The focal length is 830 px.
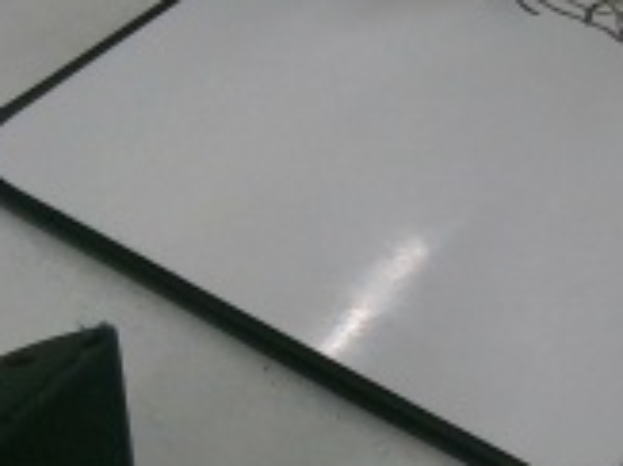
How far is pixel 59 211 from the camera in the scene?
0.188 meters

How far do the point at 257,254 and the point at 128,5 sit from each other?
100mm

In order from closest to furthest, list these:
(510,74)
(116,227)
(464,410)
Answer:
(464,410), (116,227), (510,74)

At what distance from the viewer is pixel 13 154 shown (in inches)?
7.89

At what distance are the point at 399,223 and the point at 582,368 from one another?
5.2 cm

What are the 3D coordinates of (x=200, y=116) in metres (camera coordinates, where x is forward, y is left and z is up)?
(0.208, 0.025, 0.027)

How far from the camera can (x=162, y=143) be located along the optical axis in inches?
7.92

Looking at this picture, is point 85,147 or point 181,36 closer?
point 85,147

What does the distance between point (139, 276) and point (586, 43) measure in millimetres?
135

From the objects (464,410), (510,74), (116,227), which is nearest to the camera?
(464,410)

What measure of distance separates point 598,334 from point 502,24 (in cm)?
10.5

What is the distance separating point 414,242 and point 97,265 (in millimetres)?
66

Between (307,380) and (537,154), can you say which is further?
(537,154)

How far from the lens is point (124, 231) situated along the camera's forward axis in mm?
184

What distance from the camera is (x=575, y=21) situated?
232 mm

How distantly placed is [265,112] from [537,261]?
0.076 meters

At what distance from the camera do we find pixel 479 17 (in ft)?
0.764

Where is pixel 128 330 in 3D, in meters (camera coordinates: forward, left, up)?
(0.170, 0.035, -0.019)

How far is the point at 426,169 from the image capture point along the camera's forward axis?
7.61 inches

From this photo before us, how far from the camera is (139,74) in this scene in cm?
21.8

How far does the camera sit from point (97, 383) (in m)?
0.085

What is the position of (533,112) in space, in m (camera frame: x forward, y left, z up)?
(0.206, -0.056, 0.030)
